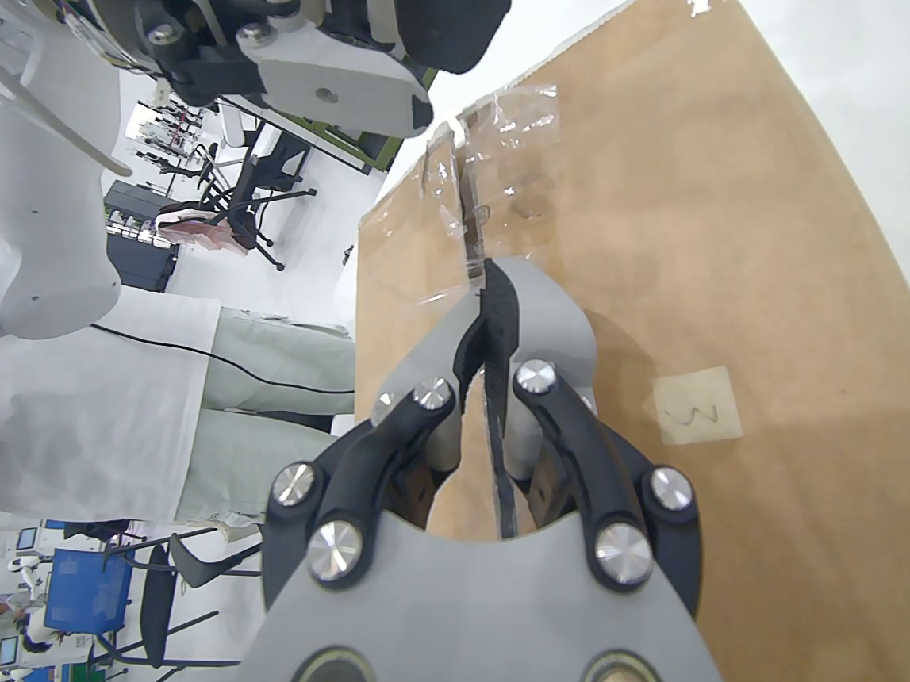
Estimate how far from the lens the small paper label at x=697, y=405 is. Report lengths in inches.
The camera is 3.9 inches from the small paper label at x=697, y=405.
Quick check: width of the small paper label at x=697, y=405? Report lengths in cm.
Maybe 2.1 centimeters.
